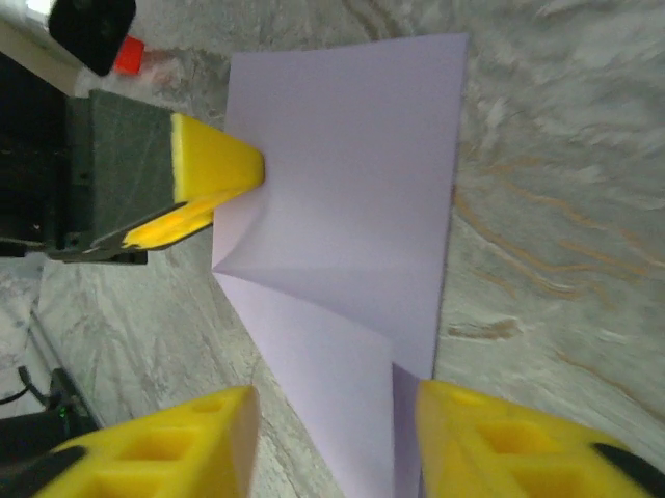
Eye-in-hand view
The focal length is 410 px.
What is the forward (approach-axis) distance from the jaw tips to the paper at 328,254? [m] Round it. 0.09
